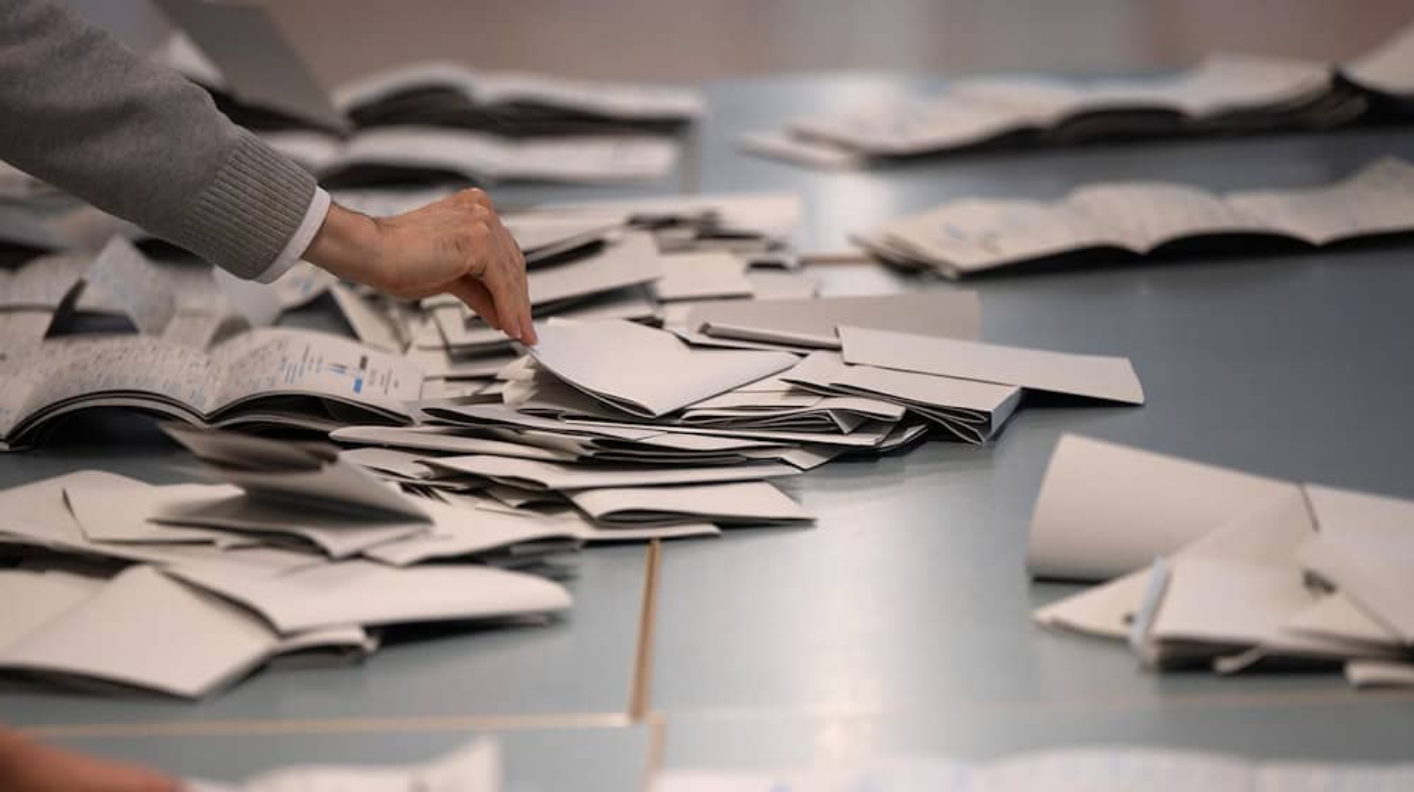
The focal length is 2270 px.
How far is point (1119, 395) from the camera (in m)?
1.586
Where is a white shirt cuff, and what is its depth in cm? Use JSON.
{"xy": [299, 238], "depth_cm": 150.6}
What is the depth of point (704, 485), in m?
1.458
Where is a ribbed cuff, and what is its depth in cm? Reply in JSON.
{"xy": [249, 210], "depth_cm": 149.0}
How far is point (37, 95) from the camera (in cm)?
143.4
